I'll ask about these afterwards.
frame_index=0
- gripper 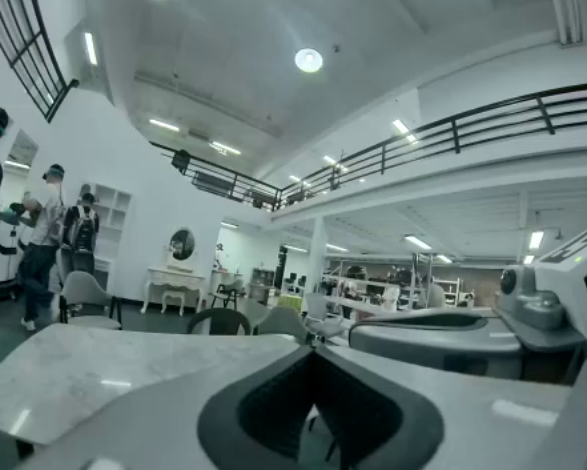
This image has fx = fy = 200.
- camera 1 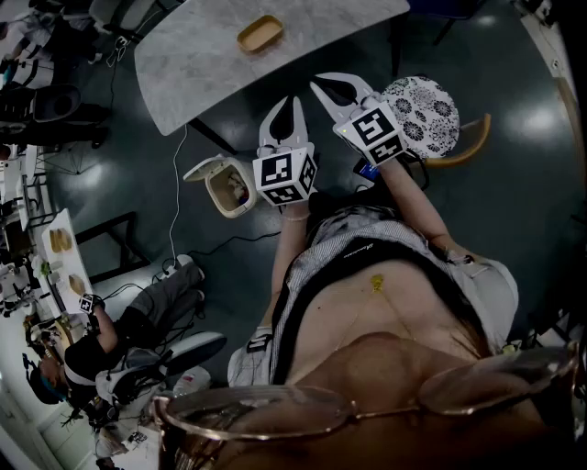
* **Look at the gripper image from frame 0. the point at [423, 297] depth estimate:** 2.54 m
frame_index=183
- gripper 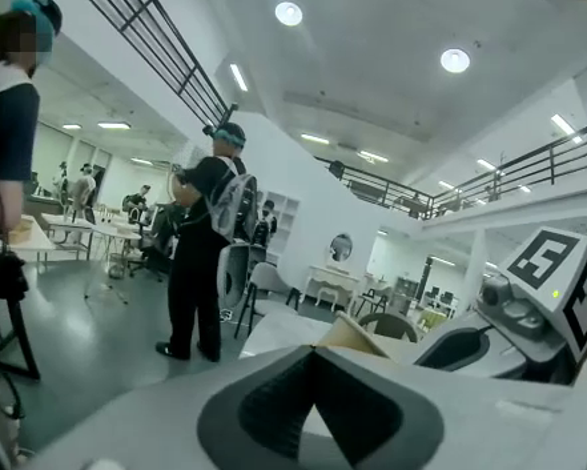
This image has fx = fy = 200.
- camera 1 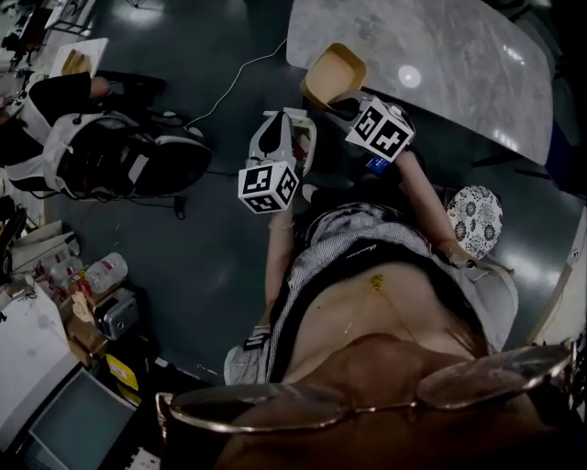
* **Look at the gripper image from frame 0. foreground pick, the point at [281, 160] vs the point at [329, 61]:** The point at [329, 61]
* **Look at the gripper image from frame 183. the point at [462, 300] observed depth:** 2.76 m
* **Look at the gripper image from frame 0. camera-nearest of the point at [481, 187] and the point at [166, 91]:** The point at [481, 187]
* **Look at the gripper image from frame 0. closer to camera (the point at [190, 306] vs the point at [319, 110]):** The point at [190, 306]
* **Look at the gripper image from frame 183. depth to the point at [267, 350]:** 0.54 m
